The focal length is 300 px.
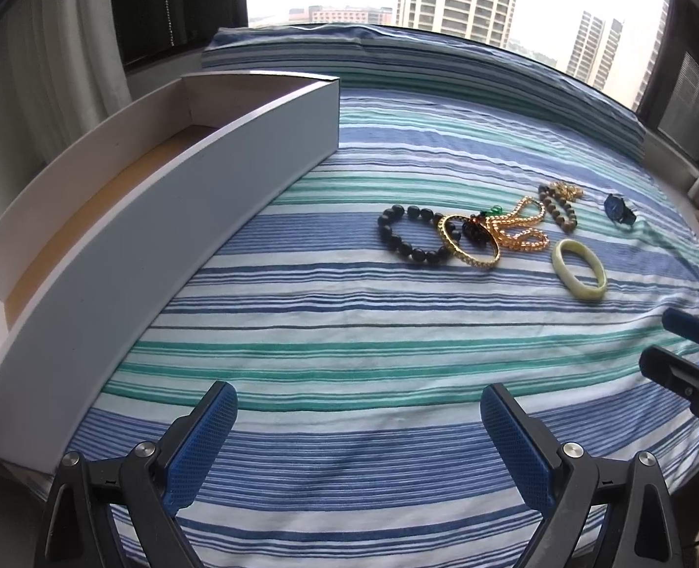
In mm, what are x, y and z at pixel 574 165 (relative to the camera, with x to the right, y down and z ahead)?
(423, -233, 424)

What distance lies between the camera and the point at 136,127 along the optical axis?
349 millimetres

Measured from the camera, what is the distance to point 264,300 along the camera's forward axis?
0.767 ft

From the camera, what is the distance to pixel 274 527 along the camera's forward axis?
13.6 cm

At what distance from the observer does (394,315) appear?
229mm

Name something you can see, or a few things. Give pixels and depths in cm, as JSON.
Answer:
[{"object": "long grey box", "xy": [163, 236], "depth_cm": 19.8}]

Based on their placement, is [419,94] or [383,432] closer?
[383,432]

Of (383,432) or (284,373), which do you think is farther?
(284,373)

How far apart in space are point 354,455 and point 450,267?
0.578 feet

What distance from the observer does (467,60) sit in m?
0.490

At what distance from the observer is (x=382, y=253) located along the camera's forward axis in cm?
26.6

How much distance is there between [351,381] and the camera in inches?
7.82

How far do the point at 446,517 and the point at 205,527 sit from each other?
155 millimetres

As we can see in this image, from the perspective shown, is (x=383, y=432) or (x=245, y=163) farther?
(x=245, y=163)

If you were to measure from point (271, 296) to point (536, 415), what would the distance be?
8.93 inches

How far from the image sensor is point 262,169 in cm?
26.8

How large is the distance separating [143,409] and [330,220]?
9.26 inches

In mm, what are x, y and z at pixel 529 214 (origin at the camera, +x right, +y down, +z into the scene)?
(218, -87, 316)
